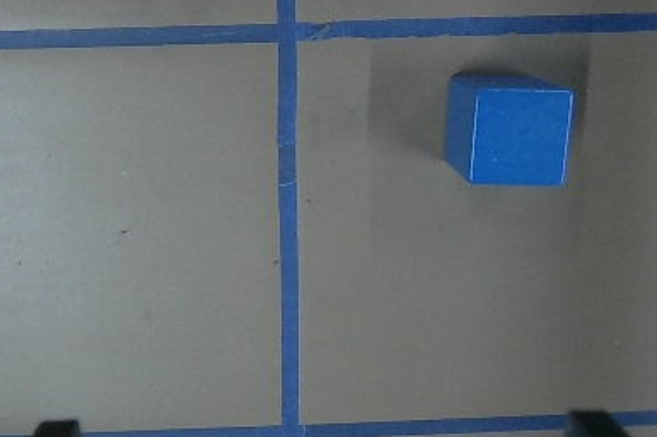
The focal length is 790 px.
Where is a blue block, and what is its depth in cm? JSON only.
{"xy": [507, 122], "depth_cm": 38.9}
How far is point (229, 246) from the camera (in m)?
0.451
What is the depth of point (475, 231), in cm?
45.4
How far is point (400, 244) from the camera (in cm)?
45.4
